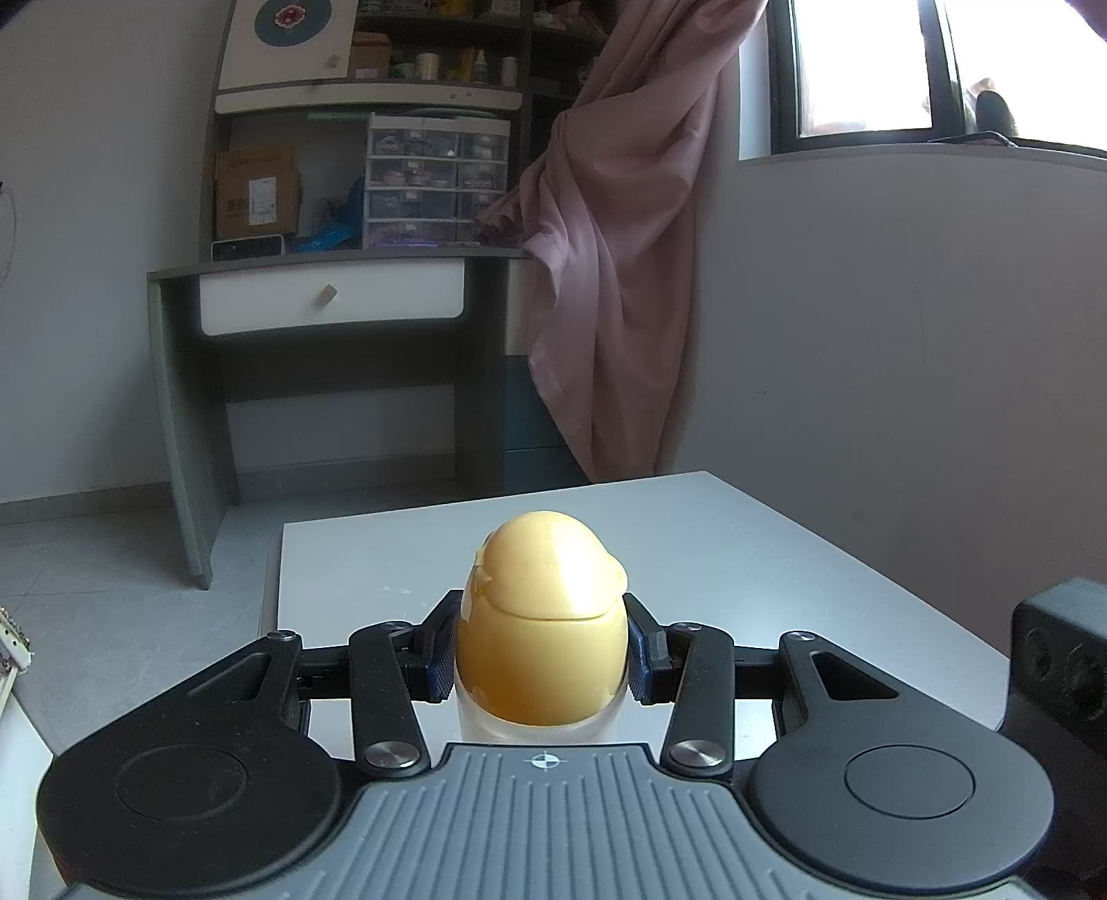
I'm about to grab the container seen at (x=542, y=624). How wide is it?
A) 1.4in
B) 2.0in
A) 1.4in
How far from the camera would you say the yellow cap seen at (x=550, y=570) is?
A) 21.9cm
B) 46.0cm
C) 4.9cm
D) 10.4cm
D) 10.4cm
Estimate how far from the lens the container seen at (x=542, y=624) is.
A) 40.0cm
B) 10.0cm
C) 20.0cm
B) 10.0cm
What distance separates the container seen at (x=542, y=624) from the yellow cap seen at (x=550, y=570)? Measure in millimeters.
11mm
